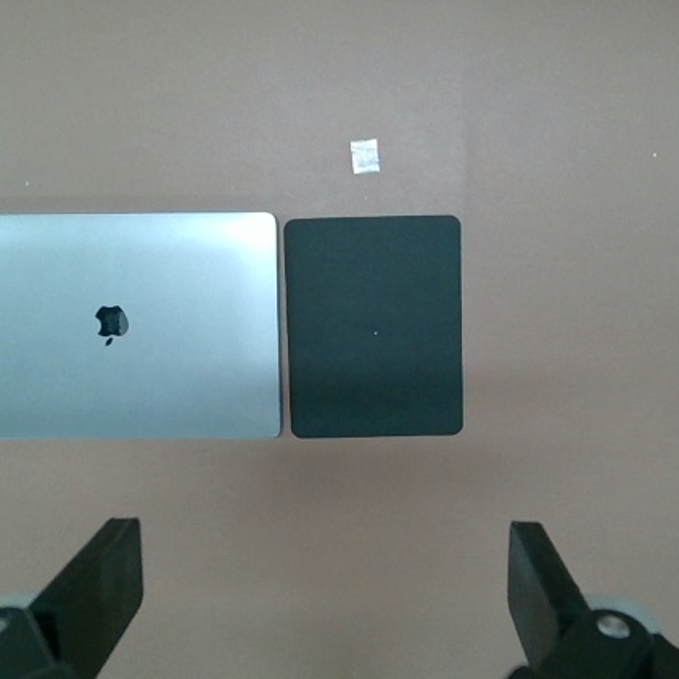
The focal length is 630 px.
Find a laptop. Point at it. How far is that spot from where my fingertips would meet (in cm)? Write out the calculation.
Where the fingertips would meet: at (326, 535), depth ~ 16.4 cm
Laptop: at (105, 325), depth ~ 57.4 cm
Ahead = object depth - fingertip depth = 57.4 - 16.4 = 41.0 cm
Right of the fingertips ~ -23.0 cm
Down from the fingertips ~ -3.8 cm
Distance = sqrt(ahead**2 + right**2 + down**2) = sqrt(41.0**2 + (-23.0)**2 + (-3.8)**2) = 47.2 cm
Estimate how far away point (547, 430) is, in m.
0.590
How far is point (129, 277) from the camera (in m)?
0.569
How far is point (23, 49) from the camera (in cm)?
55.7
